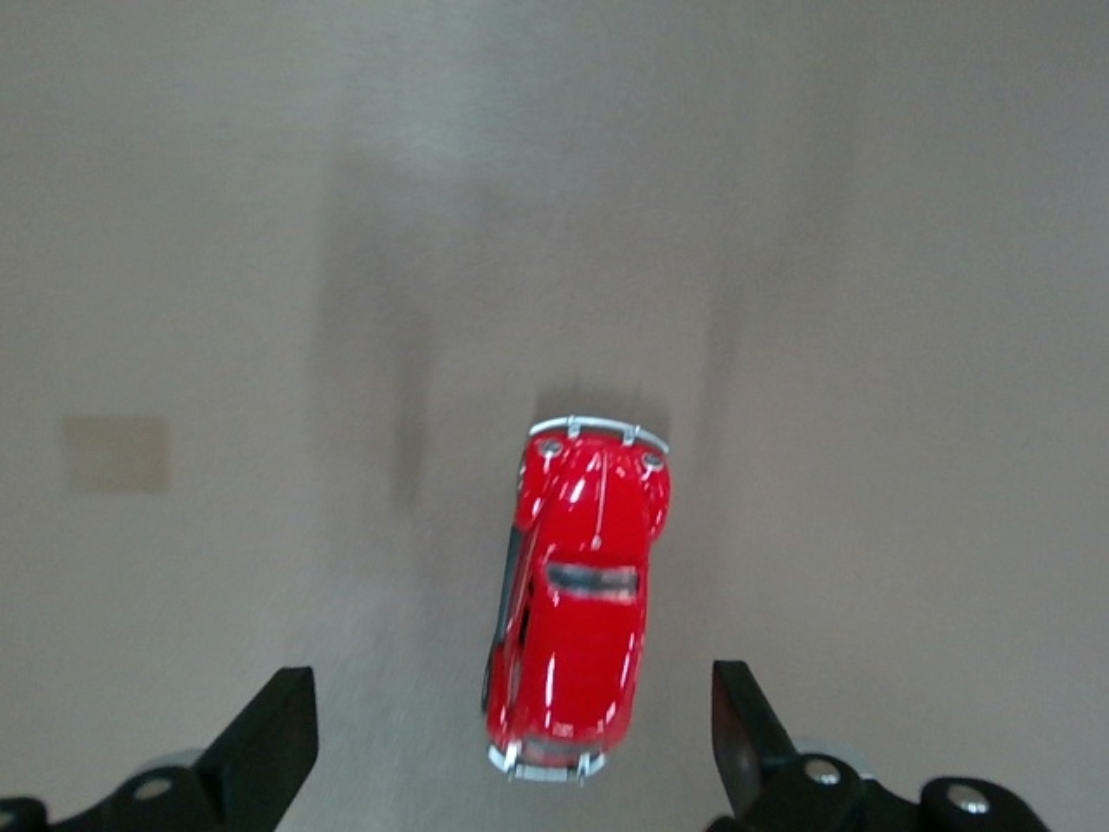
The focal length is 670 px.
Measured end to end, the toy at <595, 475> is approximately 11.6 centimetres.
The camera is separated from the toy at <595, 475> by 19.3 centimetres.
